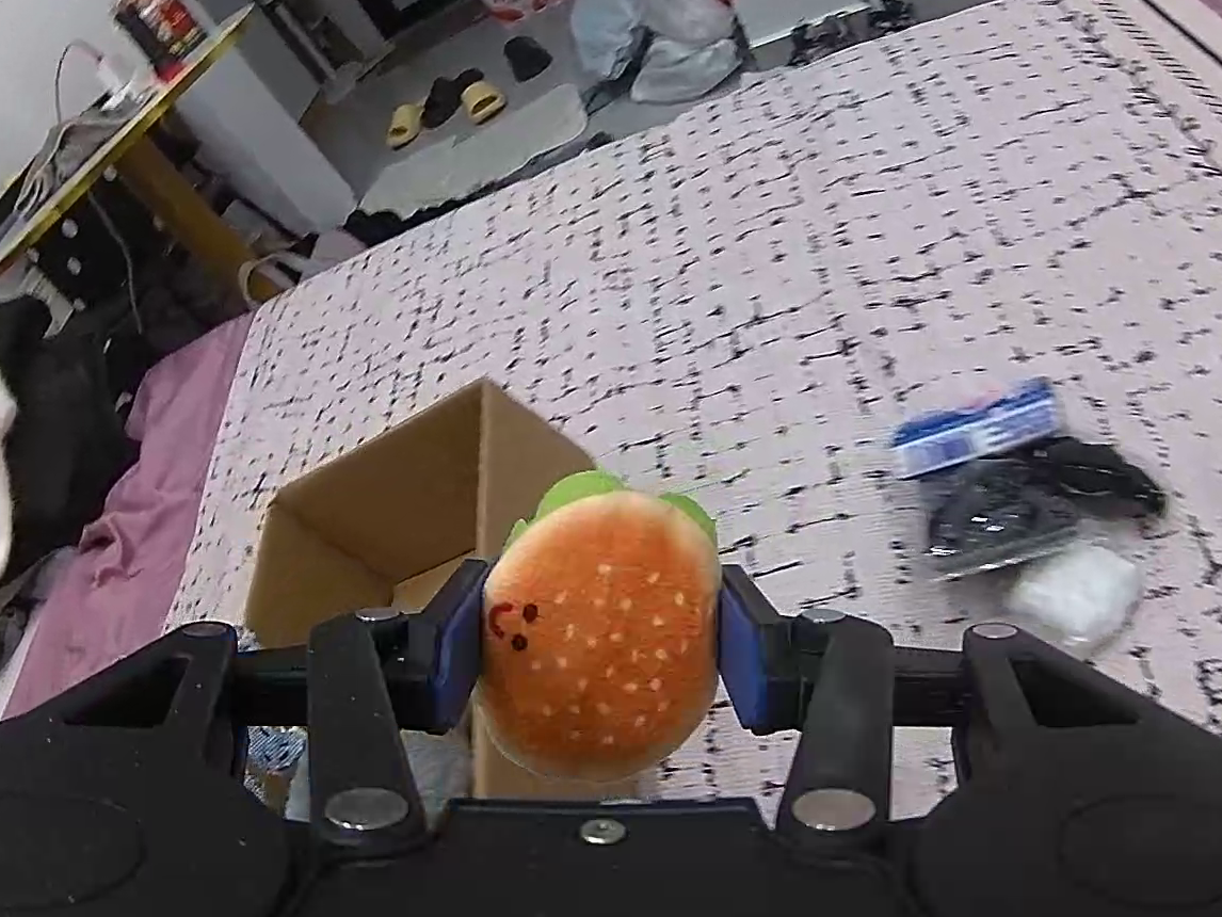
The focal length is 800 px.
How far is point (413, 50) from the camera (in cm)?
284.4
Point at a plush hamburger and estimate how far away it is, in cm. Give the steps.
Location: (599, 597)
Opposite edges: (484, 621), (714, 631)
Apparent size = √((714 − 484)² + (631 − 621)²) = 230 px
True size ≈ 3.5 cm
Distance from the camera = focal length × true size ÷ apparent size = 800 × 3.5 ÷ 230 = 12.2 cm
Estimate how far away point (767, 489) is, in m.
0.368
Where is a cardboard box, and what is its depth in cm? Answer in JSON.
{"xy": [374, 525], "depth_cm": 40.2}
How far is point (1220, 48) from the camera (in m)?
0.371
